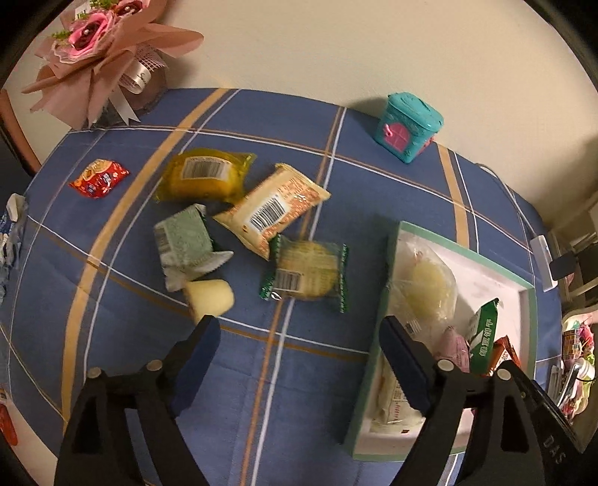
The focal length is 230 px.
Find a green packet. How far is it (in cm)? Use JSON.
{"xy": [306, 270], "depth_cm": 19.5}
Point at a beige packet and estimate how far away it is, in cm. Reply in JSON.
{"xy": [287, 193], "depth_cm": 20.7}
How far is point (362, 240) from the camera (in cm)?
23.7
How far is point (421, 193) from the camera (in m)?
0.278
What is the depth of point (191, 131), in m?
0.280
